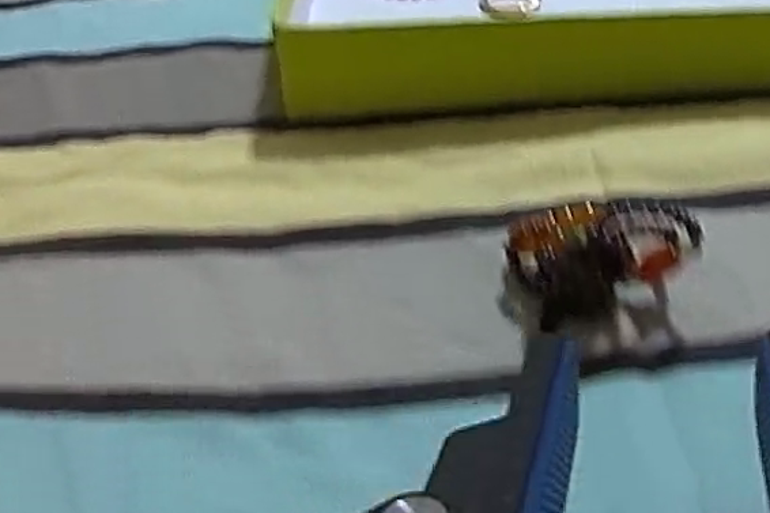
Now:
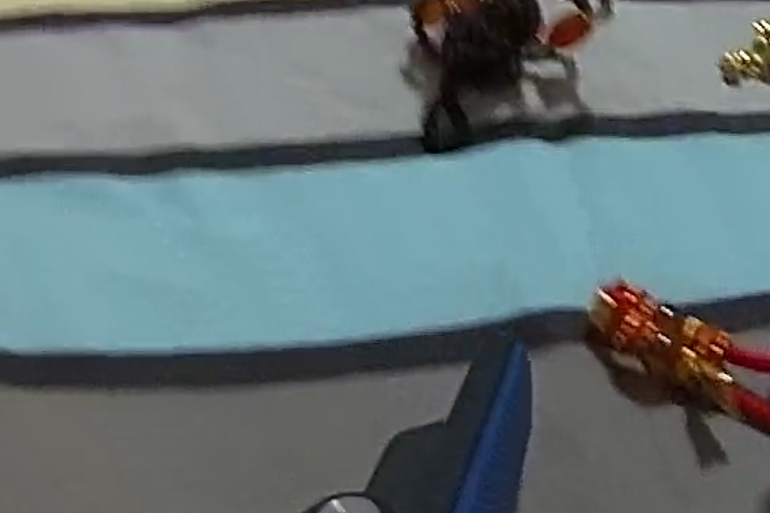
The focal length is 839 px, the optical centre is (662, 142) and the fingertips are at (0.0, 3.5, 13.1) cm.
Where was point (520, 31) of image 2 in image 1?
[613, 268]
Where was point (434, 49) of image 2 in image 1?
[530, 280]
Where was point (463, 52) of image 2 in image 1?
[559, 289]
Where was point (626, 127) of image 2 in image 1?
[716, 352]
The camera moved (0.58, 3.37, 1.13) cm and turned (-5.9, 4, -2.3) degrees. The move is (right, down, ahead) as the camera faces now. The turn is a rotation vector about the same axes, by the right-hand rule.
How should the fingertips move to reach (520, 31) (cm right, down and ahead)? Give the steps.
Match in image 1: (613, 268)
Lens distortion: small
Corrected for the turn = (613, 268) rotated by (5.9, -4, 2.3) degrees = (551, 178)
Disparity in y = 178 - 31 = 147 px
Pixels from centre = 178 - 142 = 36 px
Depth = (focal length * move down - pixels from centre * move ahead) / disparity = (839 * 3.37 - 36 * 1.13) / 147 = (2827.43 - 40.68) / 147 = 2786.75 / 147 = 19.0 cm
Right of the camera = (x - centre x) * depth / focal length = (520 - 662) * 19.0 / 839 = -3.2 cm
Down from the camera = (y - centre y) * depth / focal length = (31 - 142) * 19.0 / 839 = -2.5 cm
Offset = (right, down, depth) - fingertips = (-3.2, -2.5, 19.0) - (0.0, 3.5, 13.1) = (-3.2, -6.0, 5.9) cm
Would closing now pinch that exact spot? no
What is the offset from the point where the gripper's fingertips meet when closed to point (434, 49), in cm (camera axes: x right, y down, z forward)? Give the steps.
Match in image 1: (530, 280)
Lens distortion: small
Corrected for the turn = (530, 280) rotated by (5.9, -4, 2.3) degrees = (467, 187)
Disparity in y = 187 - 49 = 138 px
Pixels from centre = 187 - 142 = 45 px
Depth = (focal length * move down - pixels from centre * move ahead) / disparity = (839 * 3.37 - 45 * 1.13) / 138 = (2827.43 - 50.85) / 138 = 2776.58 / 138 = 20.1 cm
Right of the camera ~ -5.6 cm
Down from the camera ~ -2.3 cm
Offset = (right, down, depth) - fingertips = (-5.6, -2.3, 20.1) - (0.0, 3.5, 13.1) = (-5.6, -5.8, 7.0) cm
Would closing now pinch that exact spot? no
